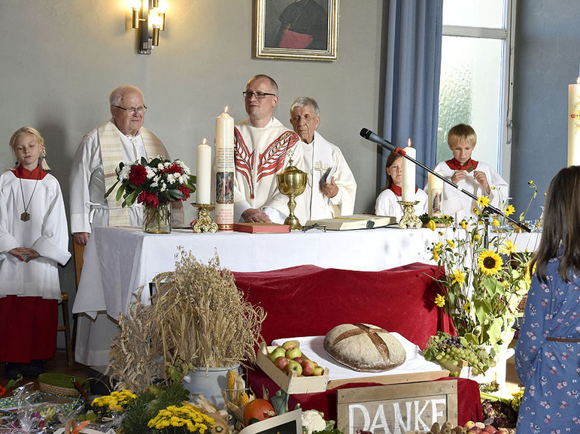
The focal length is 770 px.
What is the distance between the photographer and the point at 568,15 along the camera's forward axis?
6970 millimetres

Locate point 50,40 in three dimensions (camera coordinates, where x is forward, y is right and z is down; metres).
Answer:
(5.92, -1.85, -1.36)

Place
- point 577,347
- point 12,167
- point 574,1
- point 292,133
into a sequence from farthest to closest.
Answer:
1. point 574,1
2. point 12,167
3. point 292,133
4. point 577,347

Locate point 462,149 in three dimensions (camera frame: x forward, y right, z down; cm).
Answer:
(569, 127, -50)

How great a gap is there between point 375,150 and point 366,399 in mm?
3970

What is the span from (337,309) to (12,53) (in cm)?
367

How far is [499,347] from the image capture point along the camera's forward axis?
4053 millimetres

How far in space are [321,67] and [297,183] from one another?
3.17 metres

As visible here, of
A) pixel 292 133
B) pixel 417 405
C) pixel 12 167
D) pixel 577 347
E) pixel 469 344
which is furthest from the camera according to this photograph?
pixel 12 167

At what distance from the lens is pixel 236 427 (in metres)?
2.97

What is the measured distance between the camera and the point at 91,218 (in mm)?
5297

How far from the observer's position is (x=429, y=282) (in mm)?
3841

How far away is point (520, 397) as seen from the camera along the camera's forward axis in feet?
11.8

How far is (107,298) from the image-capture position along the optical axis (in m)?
3.71

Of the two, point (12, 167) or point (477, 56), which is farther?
point (477, 56)

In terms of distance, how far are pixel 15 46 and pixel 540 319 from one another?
15.7ft

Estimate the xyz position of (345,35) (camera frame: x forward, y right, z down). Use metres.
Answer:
(6.63, 0.48, -1.56)

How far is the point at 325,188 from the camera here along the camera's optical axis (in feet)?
16.6

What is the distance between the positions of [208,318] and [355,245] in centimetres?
98

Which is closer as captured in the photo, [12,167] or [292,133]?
[292,133]

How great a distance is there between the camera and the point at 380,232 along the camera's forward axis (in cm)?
376

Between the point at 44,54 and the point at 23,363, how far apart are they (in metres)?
2.37
